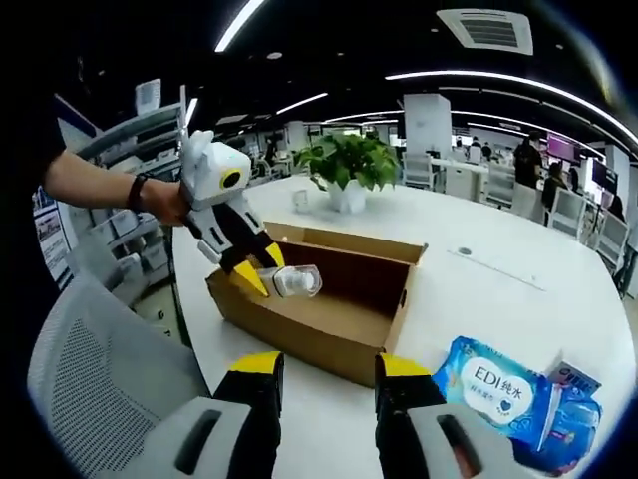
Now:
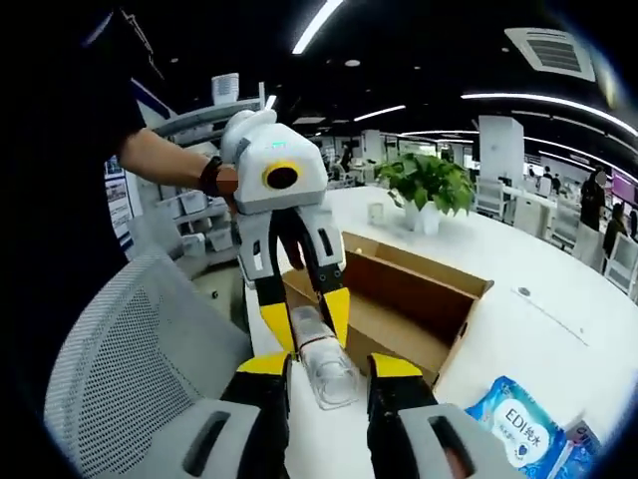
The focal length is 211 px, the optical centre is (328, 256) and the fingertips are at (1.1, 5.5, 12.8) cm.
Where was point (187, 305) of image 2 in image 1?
[130, 331]
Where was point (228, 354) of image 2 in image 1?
[177, 373]
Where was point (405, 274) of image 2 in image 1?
[334, 254]
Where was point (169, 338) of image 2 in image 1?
[116, 367]
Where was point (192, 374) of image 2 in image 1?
[147, 400]
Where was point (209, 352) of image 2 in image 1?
[158, 374]
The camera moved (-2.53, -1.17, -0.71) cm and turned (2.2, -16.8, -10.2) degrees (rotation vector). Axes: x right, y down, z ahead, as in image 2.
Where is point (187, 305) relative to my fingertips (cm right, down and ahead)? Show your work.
Same point in image 1: (130, 331)
Lens distortion: too large to triangulate
Depth by eye ≈ 24.7 cm
Right of the camera ≈ -20.1 cm
Down from the camera ≈ 7.0 cm
From the fingertips = (right, down, depth) - fingertips = (-20.1, 7.0, 24.7) - (1.1, 5.5, 12.8) = (-21.2, 1.5, 11.9) cm
Is that point where the fingertips would close? no
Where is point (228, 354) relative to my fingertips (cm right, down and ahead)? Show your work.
Same point in image 1: (177, 373)
Lens distortion: too large to triangulate
Depth by eye ≈ 27.5 cm
Right of the camera ≈ -15.4 cm
Down from the camera ≈ 15.2 cm
From the fingertips = (right, down, depth) - fingertips = (-15.4, 15.2, 27.5) - (1.1, 5.5, 12.8) = (-16.5, 9.7, 14.7) cm
Is that point where the fingertips would close? no
